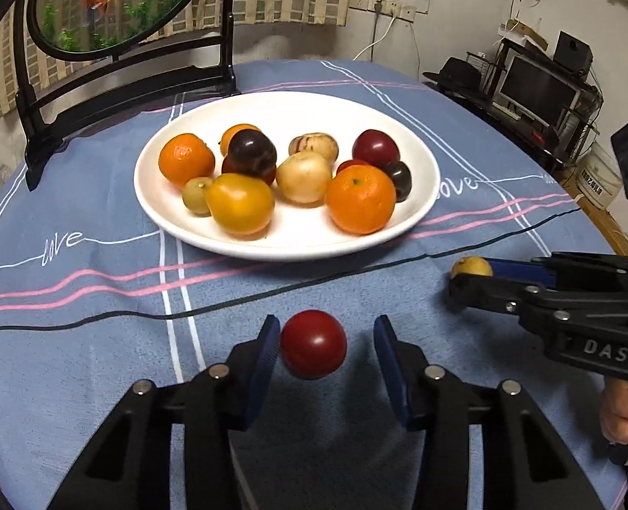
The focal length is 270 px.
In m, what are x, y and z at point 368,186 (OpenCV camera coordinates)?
(0.032, -0.040, 0.151)

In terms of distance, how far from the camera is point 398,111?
1.077 feet

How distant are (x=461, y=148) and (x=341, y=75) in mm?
268

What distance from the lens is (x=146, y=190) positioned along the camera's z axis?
156 mm

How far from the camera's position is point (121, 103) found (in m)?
0.270

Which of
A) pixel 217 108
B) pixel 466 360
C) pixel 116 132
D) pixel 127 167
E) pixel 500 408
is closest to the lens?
pixel 500 408

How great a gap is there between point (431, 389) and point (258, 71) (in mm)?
538

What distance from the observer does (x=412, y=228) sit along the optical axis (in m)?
0.189

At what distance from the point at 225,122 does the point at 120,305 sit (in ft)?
0.700

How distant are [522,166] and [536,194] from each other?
0.238 feet

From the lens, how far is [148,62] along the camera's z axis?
63.7cm

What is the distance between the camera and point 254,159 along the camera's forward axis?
141mm

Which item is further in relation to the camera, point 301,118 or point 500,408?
point 301,118

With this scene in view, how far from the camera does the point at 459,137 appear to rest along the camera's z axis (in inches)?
11.92

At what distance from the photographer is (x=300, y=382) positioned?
0.123 meters

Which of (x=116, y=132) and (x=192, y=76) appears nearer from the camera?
(x=116, y=132)

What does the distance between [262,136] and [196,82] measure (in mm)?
294

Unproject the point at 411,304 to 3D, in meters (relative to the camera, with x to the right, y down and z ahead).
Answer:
(0.059, 0.030, 0.153)

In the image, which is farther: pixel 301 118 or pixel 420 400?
pixel 301 118

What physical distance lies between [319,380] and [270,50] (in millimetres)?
1102

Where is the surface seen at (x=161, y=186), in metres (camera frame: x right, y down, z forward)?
(-0.117, -0.052, 0.176)

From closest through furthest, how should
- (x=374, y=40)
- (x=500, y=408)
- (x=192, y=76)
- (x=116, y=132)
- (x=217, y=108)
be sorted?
1. (x=500, y=408)
2. (x=217, y=108)
3. (x=116, y=132)
4. (x=192, y=76)
5. (x=374, y=40)

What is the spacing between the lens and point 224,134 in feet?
0.639
